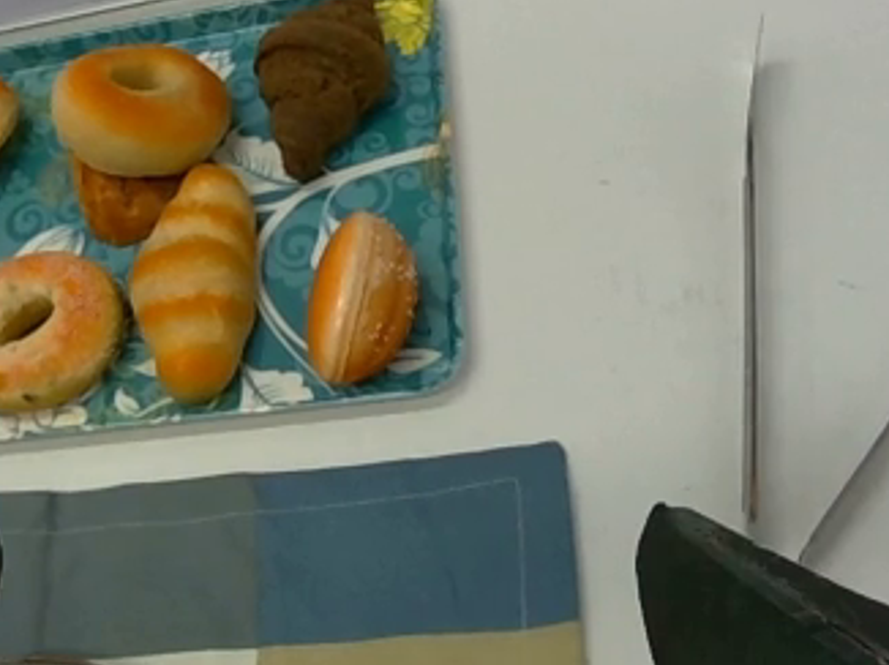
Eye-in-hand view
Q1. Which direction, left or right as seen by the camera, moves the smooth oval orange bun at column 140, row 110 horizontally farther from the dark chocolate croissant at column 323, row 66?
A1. left

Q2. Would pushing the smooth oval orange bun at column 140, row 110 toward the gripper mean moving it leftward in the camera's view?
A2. no

